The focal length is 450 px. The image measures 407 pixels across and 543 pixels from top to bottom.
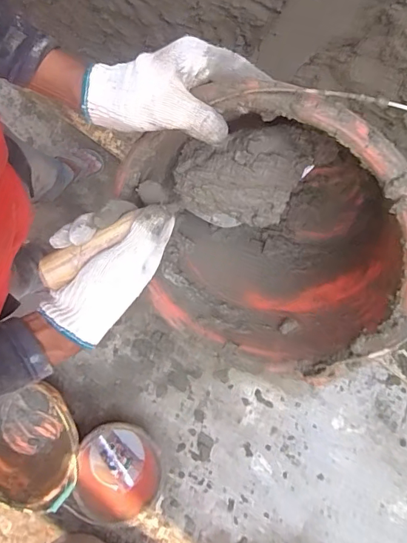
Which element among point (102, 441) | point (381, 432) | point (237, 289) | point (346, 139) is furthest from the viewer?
point (381, 432)

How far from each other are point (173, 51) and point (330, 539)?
1.48 metres

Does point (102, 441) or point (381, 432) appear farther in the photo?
point (381, 432)

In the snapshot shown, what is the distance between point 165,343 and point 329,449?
543mm

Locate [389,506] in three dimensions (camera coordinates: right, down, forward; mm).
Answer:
(480, 601, 1528)

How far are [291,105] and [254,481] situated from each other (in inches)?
52.14

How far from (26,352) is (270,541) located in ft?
4.17

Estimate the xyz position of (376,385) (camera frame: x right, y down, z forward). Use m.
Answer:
(0.484, 0.295, 1.550)

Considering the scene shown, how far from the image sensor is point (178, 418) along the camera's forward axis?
1.46 metres

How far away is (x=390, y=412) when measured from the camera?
155.0 centimetres

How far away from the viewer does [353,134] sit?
344mm

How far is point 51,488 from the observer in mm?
1215

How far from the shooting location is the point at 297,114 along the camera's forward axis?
0.35 m

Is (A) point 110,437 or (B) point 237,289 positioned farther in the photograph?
(A) point 110,437

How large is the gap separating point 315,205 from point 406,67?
1.083 ft

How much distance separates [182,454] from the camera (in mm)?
1458

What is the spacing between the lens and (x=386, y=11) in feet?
2.06

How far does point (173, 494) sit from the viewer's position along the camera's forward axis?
1443mm

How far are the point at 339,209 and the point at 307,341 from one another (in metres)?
0.18

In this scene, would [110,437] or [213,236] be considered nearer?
[213,236]

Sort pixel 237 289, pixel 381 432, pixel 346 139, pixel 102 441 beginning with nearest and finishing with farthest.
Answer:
pixel 346 139 < pixel 237 289 < pixel 102 441 < pixel 381 432

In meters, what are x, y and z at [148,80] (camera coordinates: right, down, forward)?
(-0.047, -0.164, 0.353)

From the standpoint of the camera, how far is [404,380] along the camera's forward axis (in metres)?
1.55
